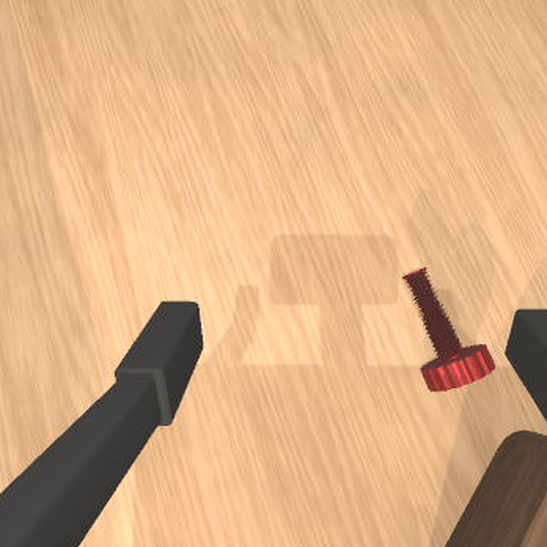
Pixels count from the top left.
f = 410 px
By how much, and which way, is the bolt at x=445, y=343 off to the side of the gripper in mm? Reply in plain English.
Measured sideways from the fingers, the position of the bolt at x=445, y=343 is 59 mm right.
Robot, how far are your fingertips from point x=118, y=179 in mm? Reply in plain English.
Measured from the fingertips, point x=118, y=179 is 209 mm away.
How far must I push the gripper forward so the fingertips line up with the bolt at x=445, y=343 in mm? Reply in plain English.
Moving straight along its axis, the tool tip reaches the level of the bolt at x=445, y=343 after 95 mm.
